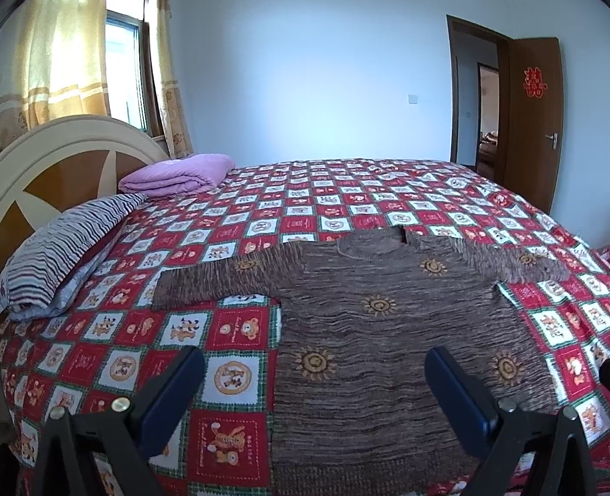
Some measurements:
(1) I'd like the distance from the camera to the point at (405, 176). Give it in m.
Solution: About 1.101m from the camera.
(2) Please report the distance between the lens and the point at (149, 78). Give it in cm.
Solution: 133.2cm or so.
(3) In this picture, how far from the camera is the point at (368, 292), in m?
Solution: It's 0.425m away.
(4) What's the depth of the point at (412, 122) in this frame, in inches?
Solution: Depth: 83.0in.
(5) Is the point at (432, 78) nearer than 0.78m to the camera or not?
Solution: no
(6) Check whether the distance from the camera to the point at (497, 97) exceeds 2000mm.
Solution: yes
